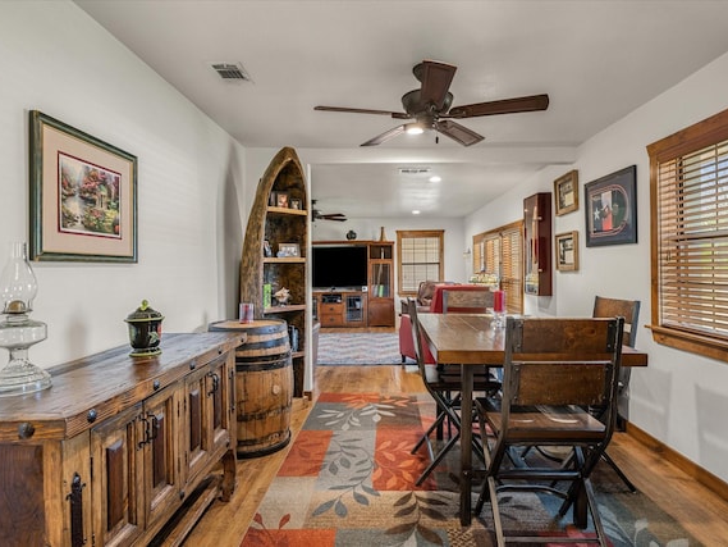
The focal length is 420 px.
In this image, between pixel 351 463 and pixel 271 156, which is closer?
pixel 351 463

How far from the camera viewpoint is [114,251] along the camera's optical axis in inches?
81.2

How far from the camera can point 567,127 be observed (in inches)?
133

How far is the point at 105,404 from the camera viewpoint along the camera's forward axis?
1.20 m

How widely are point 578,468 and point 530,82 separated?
7.22 feet

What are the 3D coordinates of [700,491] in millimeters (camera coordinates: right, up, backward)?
(1868, -1207, -2276)

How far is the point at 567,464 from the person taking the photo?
228cm

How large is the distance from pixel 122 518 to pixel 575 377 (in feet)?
5.47

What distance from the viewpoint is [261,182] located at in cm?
332

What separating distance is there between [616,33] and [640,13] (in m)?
0.17

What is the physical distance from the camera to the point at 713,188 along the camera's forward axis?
91.7 inches

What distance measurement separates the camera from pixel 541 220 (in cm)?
454

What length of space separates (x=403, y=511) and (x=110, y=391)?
1.54 meters

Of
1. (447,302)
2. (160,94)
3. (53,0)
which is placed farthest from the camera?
(447,302)

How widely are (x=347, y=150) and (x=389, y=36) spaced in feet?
6.20

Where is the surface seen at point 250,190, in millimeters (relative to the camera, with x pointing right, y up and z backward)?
(-1062, 778, -3910)

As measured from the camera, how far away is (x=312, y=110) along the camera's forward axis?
3.01 metres

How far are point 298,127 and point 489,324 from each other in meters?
2.12

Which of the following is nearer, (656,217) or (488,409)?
(488,409)

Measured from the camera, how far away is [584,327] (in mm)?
1629

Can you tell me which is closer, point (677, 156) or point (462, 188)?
point (677, 156)

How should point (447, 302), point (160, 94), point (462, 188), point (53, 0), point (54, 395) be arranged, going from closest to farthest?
point (54, 395) → point (53, 0) → point (160, 94) → point (447, 302) → point (462, 188)

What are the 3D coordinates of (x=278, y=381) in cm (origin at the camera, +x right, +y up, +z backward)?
(-57, -71, -278)
